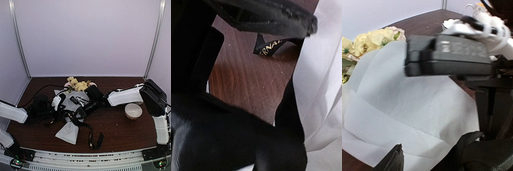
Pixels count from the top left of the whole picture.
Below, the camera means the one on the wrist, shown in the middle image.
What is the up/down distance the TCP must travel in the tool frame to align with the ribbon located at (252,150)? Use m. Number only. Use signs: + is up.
0.042
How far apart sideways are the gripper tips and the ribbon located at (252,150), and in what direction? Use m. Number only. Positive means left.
0.006
